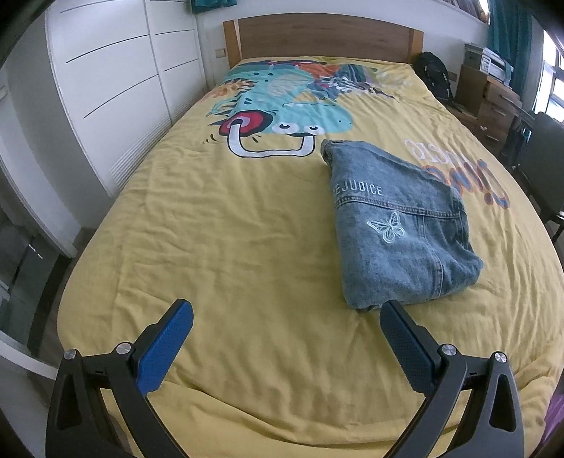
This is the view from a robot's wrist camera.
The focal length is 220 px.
I want to know how far the spot at column 369, row 300 is from the camera. Answer: about 8.9 inches
Which object lies further away from the lens, the spot at column 343, row 391 or the spot at column 146, row 336? Answer: the spot at column 343, row 391
Guess how far the spot at column 317, row 288 is from the lens. Answer: about 11.5 inches
